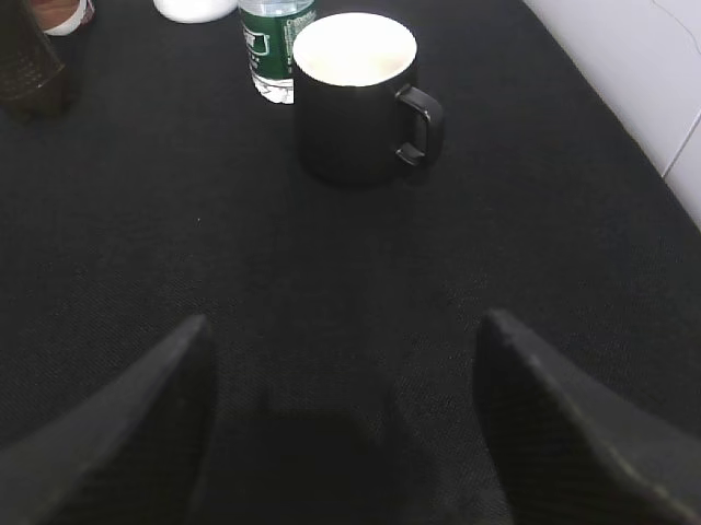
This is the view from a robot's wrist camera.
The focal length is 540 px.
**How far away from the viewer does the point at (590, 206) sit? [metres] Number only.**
0.295

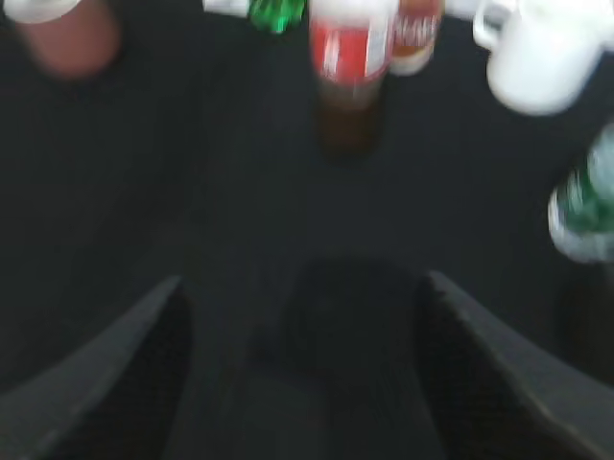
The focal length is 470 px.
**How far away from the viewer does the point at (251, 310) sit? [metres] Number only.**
0.317

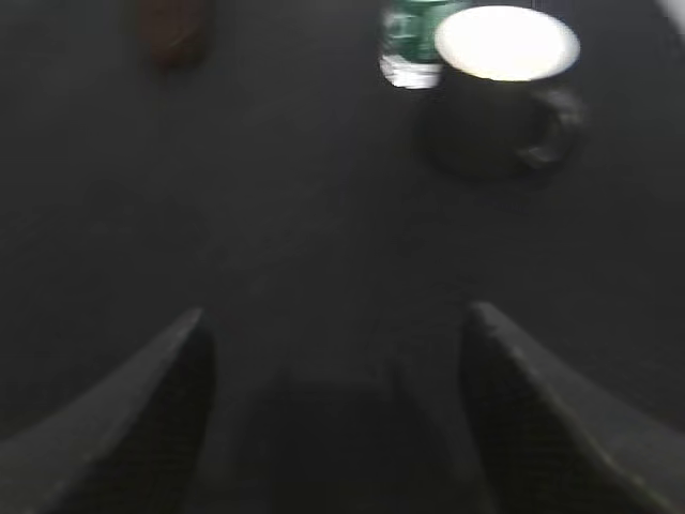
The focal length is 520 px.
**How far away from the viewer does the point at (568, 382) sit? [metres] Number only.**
0.084

